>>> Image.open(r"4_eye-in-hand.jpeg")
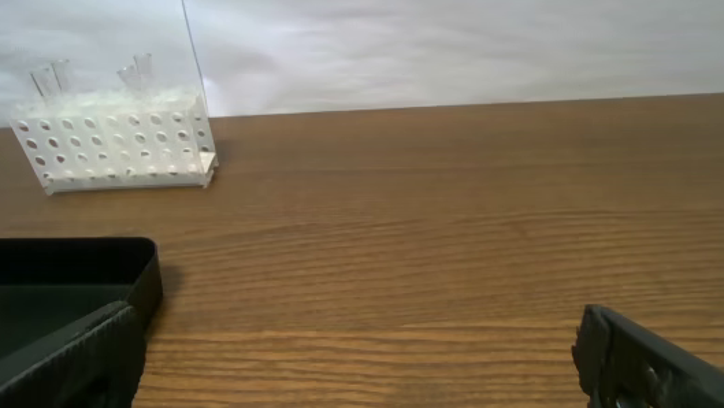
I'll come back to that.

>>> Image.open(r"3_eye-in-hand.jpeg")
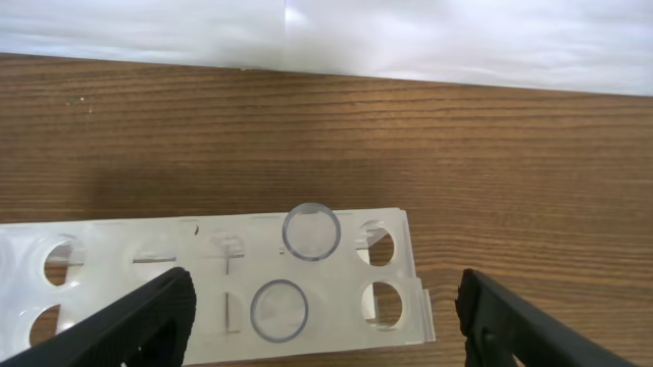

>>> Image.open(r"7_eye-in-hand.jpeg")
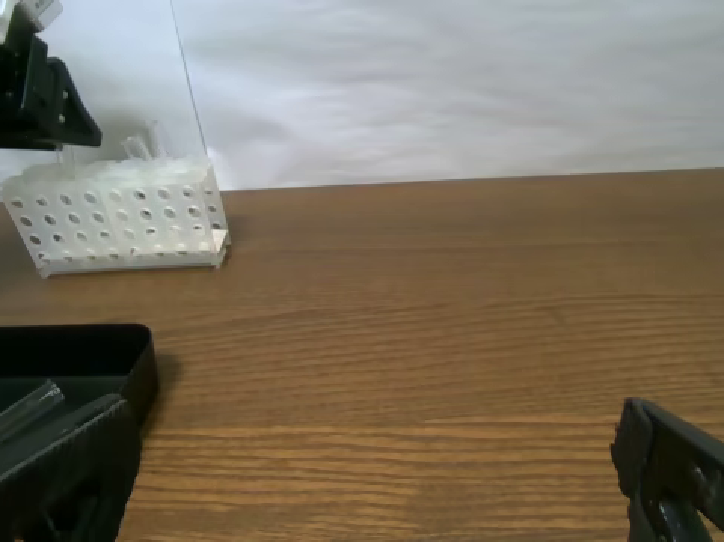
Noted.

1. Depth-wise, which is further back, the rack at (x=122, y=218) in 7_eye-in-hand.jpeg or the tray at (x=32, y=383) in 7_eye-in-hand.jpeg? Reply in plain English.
Seen from the camera, of the rack at (x=122, y=218) in 7_eye-in-hand.jpeg and the tray at (x=32, y=383) in 7_eye-in-hand.jpeg the further one is the rack.
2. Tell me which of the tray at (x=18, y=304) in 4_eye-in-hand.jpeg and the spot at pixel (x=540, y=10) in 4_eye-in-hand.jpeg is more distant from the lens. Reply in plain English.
Between the spot at pixel (x=540, y=10) in 4_eye-in-hand.jpeg and the tray at (x=18, y=304) in 4_eye-in-hand.jpeg, the one that lies farther from the camera is the spot at pixel (x=540, y=10) in 4_eye-in-hand.jpeg.
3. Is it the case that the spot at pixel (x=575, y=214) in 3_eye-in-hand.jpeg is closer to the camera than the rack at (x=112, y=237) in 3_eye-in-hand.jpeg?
no
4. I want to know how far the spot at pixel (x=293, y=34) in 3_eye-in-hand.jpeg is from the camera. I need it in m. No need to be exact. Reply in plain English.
Seen from the camera, the spot at pixel (x=293, y=34) in 3_eye-in-hand.jpeg lies at a depth of 0.24 m.
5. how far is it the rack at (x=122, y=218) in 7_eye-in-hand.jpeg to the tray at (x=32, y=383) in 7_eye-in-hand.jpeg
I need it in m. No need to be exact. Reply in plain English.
The Euclidean distance from the rack at (x=122, y=218) in 7_eye-in-hand.jpeg to the tray at (x=32, y=383) in 7_eye-in-hand.jpeg measures 0.16 m.
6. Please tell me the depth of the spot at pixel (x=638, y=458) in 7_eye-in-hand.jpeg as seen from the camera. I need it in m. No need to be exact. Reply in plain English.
The camera sees the spot at pixel (x=638, y=458) in 7_eye-in-hand.jpeg at a depth of 0.09 m.
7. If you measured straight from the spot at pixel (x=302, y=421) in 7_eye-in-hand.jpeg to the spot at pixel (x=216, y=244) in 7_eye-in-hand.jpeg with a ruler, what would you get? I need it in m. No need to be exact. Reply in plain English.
The estimated distance from the spot at pixel (x=216, y=244) in 7_eye-in-hand.jpeg to the spot at pixel (x=302, y=421) in 7_eye-in-hand.jpeg is 0.23 m.
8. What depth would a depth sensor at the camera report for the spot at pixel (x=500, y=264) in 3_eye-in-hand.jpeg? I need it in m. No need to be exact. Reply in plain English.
From the lens, the spot at pixel (x=500, y=264) in 3_eye-in-hand.jpeg is about 0.24 m away.
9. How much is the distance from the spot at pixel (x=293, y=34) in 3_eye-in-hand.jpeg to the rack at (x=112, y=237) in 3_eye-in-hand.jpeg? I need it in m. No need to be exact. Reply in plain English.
The distance from the spot at pixel (x=293, y=34) in 3_eye-in-hand.jpeg to the rack at (x=112, y=237) in 3_eye-in-hand.jpeg is 0.18 m.
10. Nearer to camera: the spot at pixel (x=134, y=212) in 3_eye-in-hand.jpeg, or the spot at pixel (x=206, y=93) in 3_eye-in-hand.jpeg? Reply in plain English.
Of the spot at pixel (x=134, y=212) in 3_eye-in-hand.jpeg and the spot at pixel (x=206, y=93) in 3_eye-in-hand.jpeg, the one in front from the camera's view is the spot at pixel (x=134, y=212) in 3_eye-in-hand.jpeg.
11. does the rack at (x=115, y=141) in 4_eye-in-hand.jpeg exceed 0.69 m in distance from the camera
no
